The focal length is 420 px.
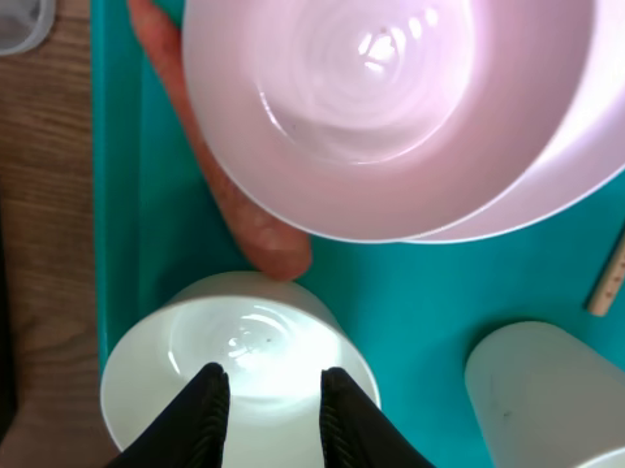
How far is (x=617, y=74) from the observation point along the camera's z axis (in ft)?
0.57

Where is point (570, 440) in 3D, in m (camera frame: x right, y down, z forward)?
(0.087, 0.070, 0.149)

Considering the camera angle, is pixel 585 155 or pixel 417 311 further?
pixel 417 311

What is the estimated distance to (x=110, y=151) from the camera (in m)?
0.17

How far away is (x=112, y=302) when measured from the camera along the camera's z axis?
0.643 feet

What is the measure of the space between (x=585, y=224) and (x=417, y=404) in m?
0.12

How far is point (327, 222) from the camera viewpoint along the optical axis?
0.15 metres

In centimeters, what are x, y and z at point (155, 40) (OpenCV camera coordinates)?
(-5.9, -7.3, 15.4)

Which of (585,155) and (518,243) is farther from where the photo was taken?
(518,243)

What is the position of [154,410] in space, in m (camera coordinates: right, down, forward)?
(-0.078, 0.087, 0.201)

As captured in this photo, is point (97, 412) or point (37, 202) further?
point (97, 412)

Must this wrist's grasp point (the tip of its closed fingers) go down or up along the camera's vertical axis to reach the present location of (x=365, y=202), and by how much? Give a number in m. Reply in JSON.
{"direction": "up", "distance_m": 0.046}

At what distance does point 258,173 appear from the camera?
0.490ft

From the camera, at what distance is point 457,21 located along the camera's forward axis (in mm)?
165

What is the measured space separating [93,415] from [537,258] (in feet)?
0.84

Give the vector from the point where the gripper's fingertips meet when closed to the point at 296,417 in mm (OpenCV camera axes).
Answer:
(1, 60, 121)

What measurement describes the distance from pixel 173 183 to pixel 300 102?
6.8cm

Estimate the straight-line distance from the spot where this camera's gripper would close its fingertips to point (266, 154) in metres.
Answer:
0.09

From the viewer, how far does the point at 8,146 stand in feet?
0.60

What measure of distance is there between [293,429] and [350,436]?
0.17 m

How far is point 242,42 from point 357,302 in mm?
130

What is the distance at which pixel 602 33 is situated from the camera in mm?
168

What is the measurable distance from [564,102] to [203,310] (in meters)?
0.16

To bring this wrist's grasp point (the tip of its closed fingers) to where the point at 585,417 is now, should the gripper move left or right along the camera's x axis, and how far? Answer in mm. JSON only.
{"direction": "right", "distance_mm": 103}

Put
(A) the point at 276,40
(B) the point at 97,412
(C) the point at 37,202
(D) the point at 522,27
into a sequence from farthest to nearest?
1. (B) the point at 97,412
2. (C) the point at 37,202
3. (A) the point at 276,40
4. (D) the point at 522,27

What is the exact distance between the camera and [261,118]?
164 millimetres

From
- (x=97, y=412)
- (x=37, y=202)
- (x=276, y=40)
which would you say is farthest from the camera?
(x=97, y=412)
